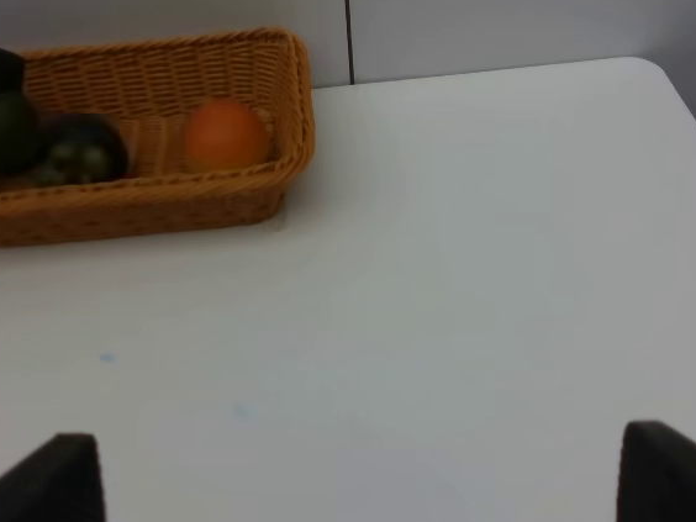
| distance from camera to pixel <103, 136> (centimetres) | 55.2 |
| distance from camera to pixel <338, 59> (centimetres) | 66.4 |
| distance from camera to pixel <407, 225> (centimetres) | 54.7 |
